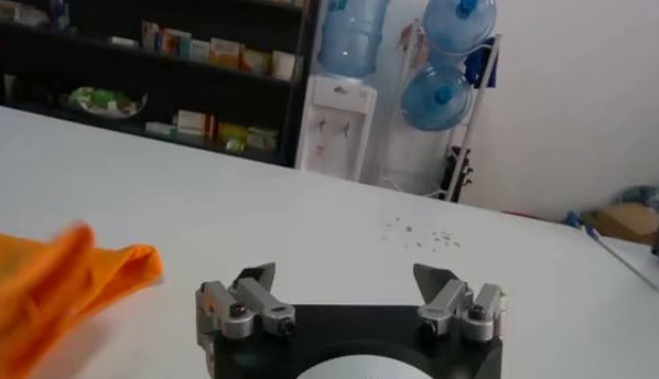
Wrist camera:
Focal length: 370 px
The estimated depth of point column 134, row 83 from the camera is 193.1 centimetres.
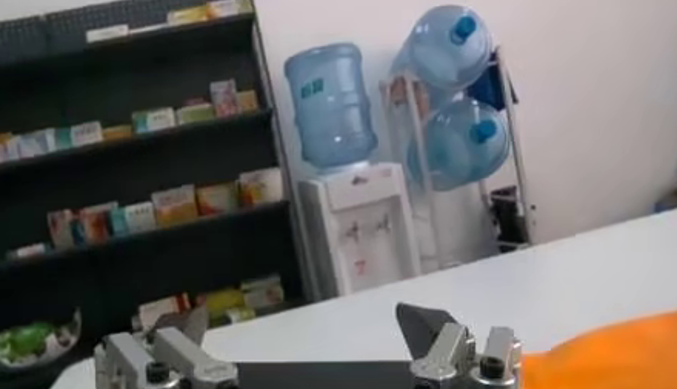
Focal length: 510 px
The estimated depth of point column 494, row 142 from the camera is 164.0 centimetres.
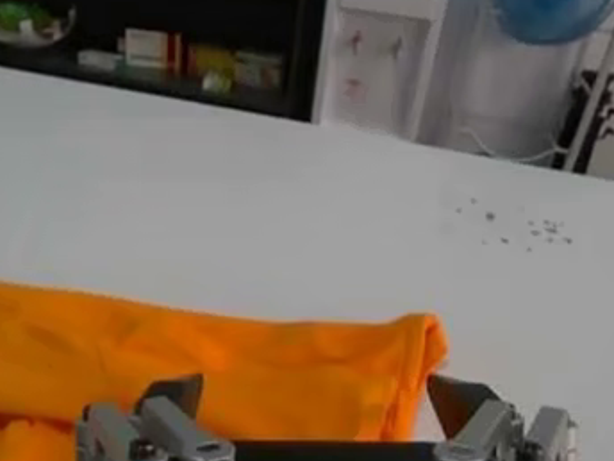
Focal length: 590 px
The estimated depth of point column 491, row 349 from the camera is 39.3 centimetres.
